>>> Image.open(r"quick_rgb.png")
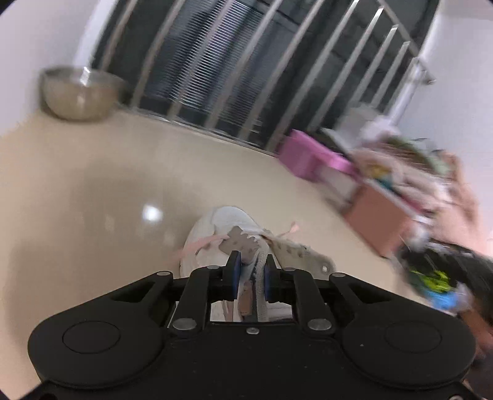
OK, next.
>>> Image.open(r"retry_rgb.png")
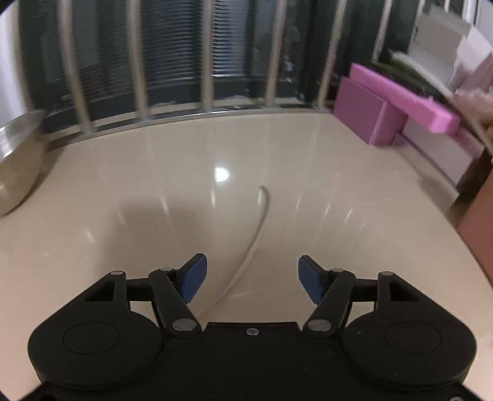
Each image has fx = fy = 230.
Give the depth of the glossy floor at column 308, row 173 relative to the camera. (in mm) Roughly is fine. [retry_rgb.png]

286 mm

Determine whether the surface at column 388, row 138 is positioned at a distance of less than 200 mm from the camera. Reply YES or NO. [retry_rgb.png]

NO

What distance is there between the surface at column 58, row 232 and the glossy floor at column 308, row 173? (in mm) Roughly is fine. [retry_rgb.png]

321 mm

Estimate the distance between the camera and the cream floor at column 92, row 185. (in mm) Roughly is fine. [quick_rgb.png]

263 mm

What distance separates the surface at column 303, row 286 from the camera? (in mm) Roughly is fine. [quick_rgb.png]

86 mm

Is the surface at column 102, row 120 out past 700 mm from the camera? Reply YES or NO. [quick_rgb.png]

NO

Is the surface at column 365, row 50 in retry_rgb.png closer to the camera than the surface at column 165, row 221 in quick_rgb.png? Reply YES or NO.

NO

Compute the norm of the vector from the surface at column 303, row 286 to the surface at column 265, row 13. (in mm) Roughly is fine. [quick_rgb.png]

768 mm

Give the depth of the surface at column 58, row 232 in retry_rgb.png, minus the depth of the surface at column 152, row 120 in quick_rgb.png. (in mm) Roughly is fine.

-416 mm

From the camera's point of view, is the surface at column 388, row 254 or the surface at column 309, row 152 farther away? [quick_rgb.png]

The surface at column 309, row 152

